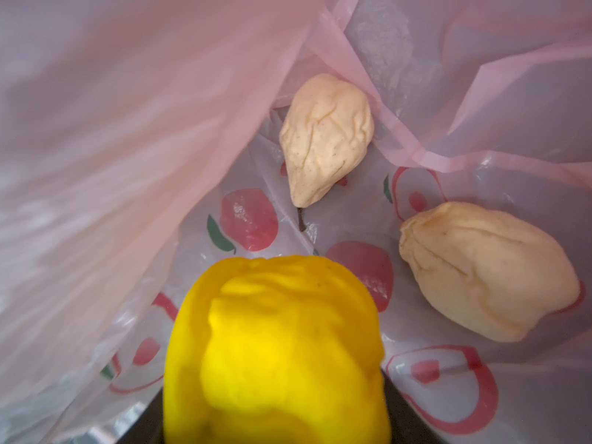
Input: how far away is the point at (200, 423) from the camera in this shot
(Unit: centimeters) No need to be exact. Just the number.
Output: 6
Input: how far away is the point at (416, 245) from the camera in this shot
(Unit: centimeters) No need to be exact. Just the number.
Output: 17
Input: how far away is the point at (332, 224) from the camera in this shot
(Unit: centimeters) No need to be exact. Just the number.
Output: 21
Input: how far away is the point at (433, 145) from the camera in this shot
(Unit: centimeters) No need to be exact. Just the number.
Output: 21
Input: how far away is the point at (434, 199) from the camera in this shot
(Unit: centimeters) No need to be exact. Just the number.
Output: 20
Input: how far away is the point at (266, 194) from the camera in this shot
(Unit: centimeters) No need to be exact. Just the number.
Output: 22
